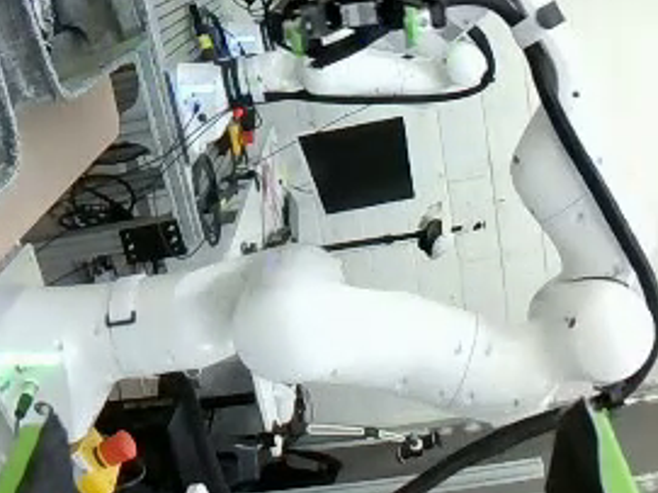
Compute the norm of the vector from point 372,146 to point 37,149.
A. 4.10 meters
B. 2.10 meters

B.

Tell me if point 57,239 is beyond 4 meters from the camera.
A. No
B. Yes

A.

What's the camera depth reading for point 295,210?
A. 1.55 meters
B. 3.17 meters
C. 6.45 meters

B.

I wonder if point 37,149 is further away from the camera than point 125,202.
A. Yes
B. No

B.

Camera-to-point 304,307 range?
A. 0.86 meters
B. 0.25 meters
C. 0.56 meters
D. 0.37 meters

A.

